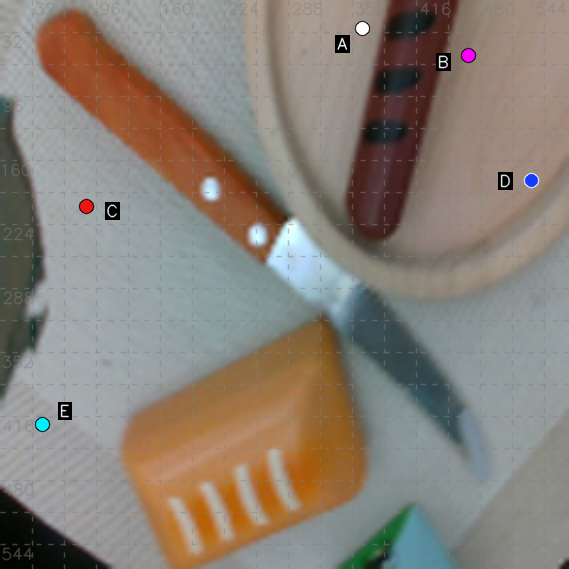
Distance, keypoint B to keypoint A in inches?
1.4 inches

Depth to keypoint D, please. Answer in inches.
7.1 inches

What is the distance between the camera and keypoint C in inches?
7.8 inches

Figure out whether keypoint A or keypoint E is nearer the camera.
keypoint A

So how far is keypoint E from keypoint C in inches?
2.9 inches

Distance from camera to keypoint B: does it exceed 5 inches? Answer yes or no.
yes

